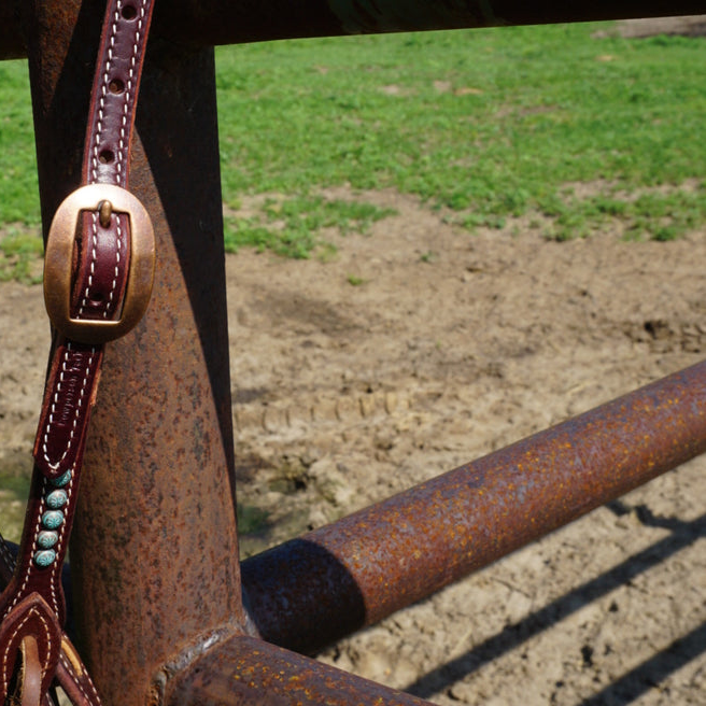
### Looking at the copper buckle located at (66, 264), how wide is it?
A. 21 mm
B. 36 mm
B

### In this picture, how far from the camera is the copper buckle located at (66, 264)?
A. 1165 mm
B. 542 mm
B

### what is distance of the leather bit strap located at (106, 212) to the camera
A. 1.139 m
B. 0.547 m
B

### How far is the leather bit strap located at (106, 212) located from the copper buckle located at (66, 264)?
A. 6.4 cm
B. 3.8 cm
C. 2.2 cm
C

